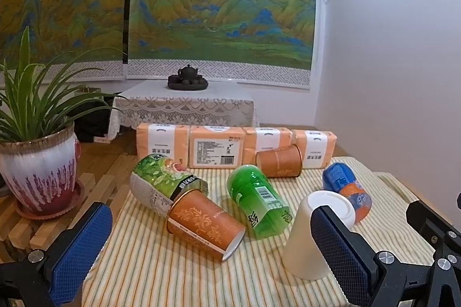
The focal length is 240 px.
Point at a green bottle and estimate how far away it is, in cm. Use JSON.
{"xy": [248, 187], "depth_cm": 35.2}
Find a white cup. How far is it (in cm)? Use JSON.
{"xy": [303, 259], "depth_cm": 24.0}
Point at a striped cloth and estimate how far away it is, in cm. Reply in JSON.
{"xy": [150, 291], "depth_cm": 22.2}
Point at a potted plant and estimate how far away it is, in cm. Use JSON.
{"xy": [31, 125], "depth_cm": 30.2}
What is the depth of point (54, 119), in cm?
33.9
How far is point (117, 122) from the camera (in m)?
1.18
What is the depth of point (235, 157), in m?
0.51
